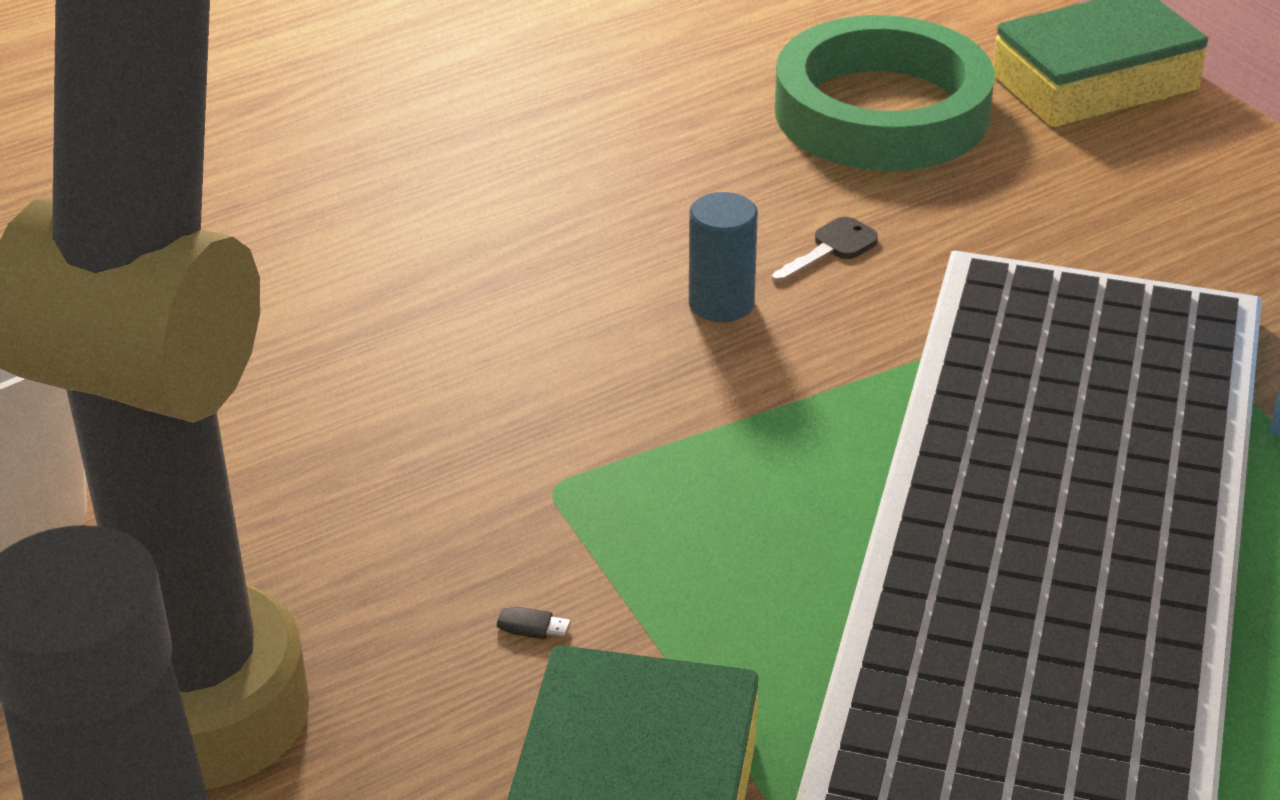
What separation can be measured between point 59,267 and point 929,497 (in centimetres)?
33.9

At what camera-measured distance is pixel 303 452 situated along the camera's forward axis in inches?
33.06

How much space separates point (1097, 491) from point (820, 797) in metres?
0.181

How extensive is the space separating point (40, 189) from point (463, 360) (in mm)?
240

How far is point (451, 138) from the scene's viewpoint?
101.6cm

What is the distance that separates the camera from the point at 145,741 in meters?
0.361

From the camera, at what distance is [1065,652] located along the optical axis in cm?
73.0

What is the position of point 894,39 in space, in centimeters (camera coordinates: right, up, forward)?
(12.5, 17.6, 104.9)

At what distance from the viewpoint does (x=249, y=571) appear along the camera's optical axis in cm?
78.8

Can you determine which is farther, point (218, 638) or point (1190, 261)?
point (1190, 261)

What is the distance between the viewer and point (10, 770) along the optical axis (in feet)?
2.344

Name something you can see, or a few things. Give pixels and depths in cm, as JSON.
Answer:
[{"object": "key", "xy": [834, 242], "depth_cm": 94.2}, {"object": "cylinder", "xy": [722, 256], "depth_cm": 88.0}]

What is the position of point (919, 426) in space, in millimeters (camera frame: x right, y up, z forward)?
(108, -10, 828)

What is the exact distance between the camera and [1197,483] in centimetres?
79.7

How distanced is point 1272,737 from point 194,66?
415 millimetres

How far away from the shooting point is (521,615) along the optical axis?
0.762 m

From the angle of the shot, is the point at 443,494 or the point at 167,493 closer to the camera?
the point at 167,493

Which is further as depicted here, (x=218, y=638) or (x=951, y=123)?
(x=951, y=123)
